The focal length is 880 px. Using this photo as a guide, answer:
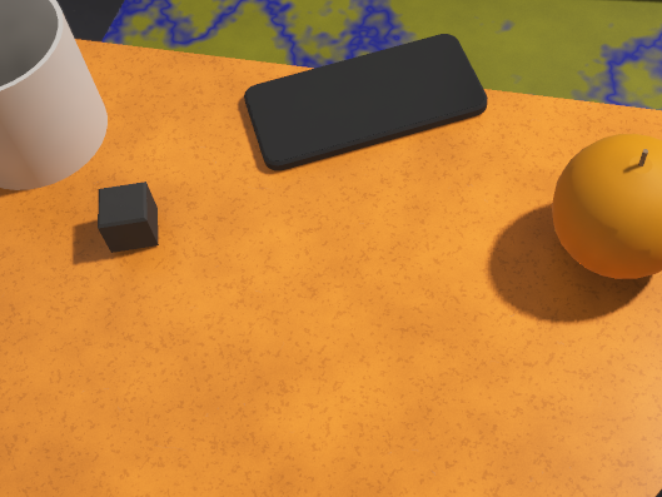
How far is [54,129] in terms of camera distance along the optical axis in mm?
508

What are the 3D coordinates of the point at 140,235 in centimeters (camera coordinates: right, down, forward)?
(-10.6, -0.7, 49.3)

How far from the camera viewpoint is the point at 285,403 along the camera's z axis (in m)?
0.443

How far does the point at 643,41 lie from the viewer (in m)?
0.558

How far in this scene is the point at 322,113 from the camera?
0.538m

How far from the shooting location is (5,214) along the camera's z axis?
52.6cm

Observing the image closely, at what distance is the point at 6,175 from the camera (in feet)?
1.720

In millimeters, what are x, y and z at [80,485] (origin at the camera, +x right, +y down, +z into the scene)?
(-124, 117, 429)

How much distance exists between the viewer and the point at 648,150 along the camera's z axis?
42.7 centimetres

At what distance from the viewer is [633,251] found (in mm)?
421

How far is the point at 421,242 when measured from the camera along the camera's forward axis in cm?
49.0
